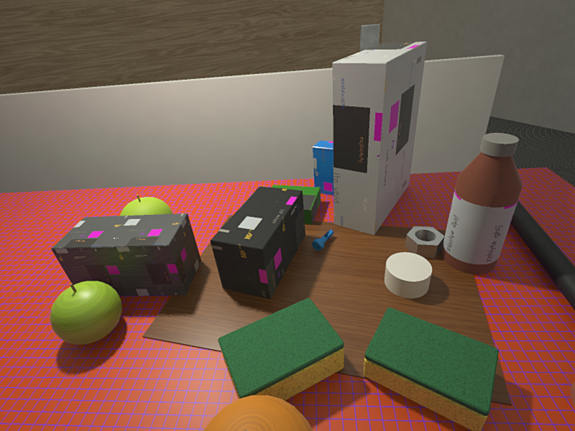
- estimated 3D distance, the spot at (x=368, y=266) to the sponge at (x=433, y=367): 0.158 meters
- the nut at (x=422, y=246) to the bolt at (x=320, y=243) dist: 0.123 meters
- farthest of the box at (x=374, y=131) and the sponge at (x=433, y=367): the box
- the bolt at (x=320, y=243) depth value: 0.428 meters
